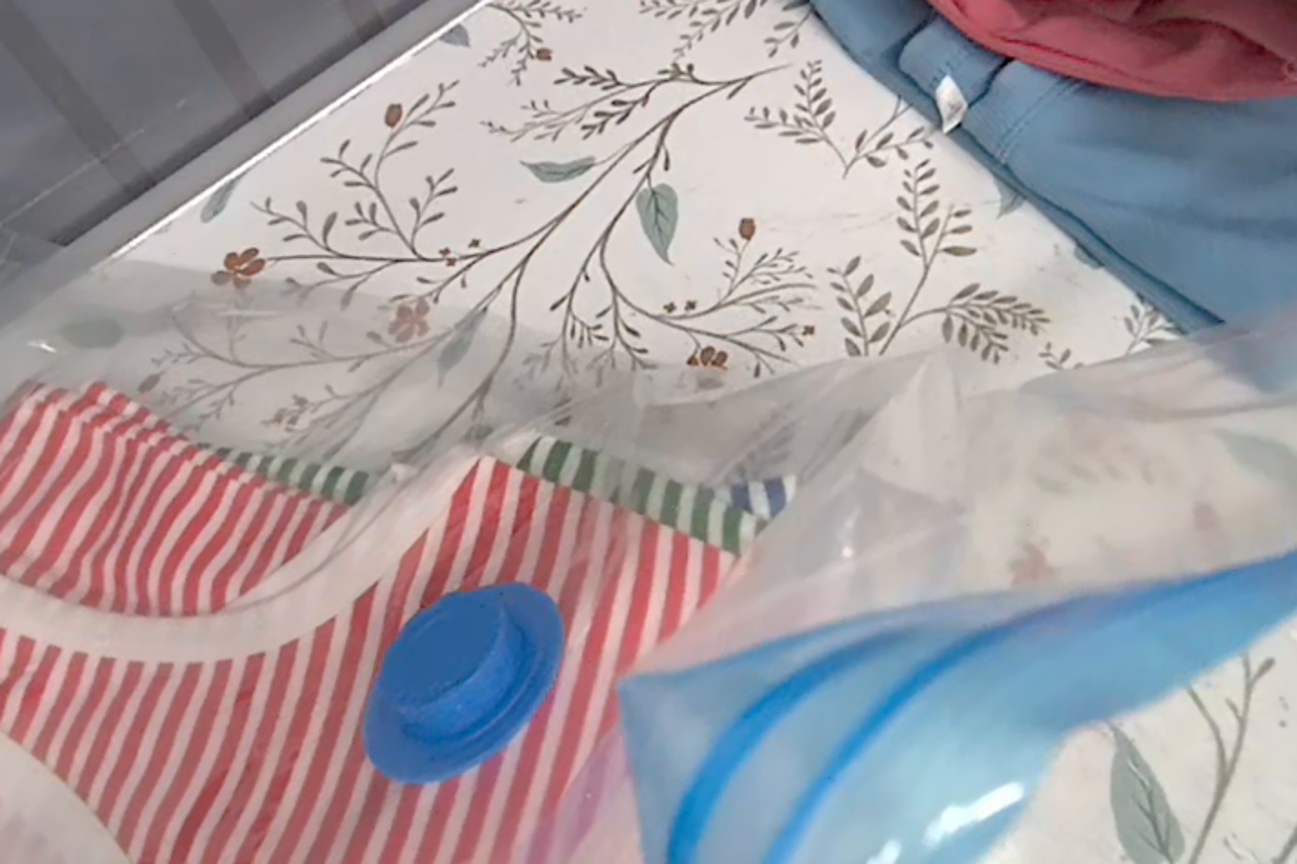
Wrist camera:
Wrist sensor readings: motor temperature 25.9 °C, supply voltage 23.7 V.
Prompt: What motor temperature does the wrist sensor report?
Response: The reported motor temperature is 25.9 °C.

Prompt: What gripper opening do I need for the round blue valve cap @ (459, 679), in cm? Leave out the unit.
Response: 3.8

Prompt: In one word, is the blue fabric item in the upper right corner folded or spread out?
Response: Folded

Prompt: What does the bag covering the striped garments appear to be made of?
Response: The bag appears to be made of clear plastic.

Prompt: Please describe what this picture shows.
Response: The picture shows striped garments inside a clear bag with a round blue cap, lying on a white surface with a botanical print, with blue and red fabric items in the upper right corner.

